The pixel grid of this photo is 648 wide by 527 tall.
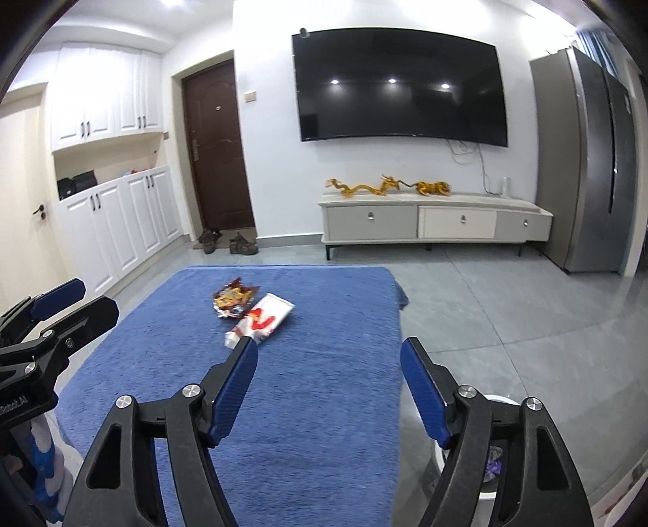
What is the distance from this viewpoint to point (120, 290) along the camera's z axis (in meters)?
1.627

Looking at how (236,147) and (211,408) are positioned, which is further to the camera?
(236,147)

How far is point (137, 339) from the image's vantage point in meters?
0.388

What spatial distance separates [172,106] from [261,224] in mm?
1819

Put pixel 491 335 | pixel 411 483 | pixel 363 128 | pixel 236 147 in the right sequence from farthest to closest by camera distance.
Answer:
pixel 236 147 > pixel 363 128 > pixel 491 335 > pixel 411 483

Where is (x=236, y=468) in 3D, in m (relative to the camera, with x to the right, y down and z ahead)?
(-0.100, 0.207, 0.199)

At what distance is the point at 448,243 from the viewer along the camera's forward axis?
1806mm

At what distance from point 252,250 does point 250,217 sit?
784mm

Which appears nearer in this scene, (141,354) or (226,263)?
(141,354)

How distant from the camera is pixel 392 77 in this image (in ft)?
4.100

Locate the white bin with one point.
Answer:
[492,450]

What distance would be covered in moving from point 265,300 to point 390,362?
23.4cm

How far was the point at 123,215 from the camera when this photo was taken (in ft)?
5.333

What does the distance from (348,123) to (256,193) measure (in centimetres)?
89.1

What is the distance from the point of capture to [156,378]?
30.7cm

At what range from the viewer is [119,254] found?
1.613 meters

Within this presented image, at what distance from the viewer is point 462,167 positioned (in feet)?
5.053

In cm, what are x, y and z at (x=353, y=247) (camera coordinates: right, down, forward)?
(19.1, -22.6, 189.6)
